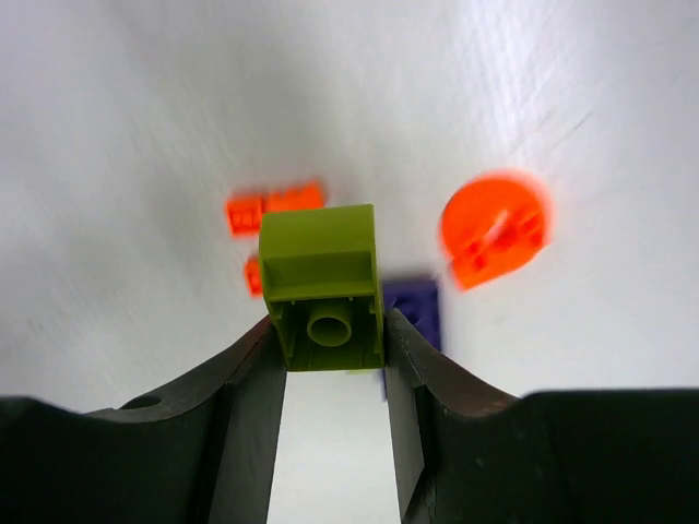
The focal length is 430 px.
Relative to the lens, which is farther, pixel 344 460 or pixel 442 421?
pixel 344 460

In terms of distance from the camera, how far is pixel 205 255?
0.209 metres

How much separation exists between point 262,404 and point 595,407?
87 mm

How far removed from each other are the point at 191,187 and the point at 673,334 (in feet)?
0.807

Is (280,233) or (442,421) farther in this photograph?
(280,233)

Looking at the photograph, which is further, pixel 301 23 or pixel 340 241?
pixel 301 23

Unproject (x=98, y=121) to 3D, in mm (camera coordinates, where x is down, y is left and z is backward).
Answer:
(-62, 109, -184)

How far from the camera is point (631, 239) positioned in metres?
0.195

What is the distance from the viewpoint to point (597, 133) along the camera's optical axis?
0.581 ft

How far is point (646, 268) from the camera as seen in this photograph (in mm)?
201

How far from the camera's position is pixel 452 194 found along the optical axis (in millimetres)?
191

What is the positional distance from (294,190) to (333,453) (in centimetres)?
16.3

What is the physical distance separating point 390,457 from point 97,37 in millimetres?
258

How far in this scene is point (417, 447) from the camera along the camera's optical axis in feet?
0.252

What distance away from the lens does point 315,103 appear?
0.582ft

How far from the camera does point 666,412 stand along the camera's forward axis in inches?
1.30

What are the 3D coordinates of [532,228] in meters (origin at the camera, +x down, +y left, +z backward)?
(-0.016, -0.081, -0.193)
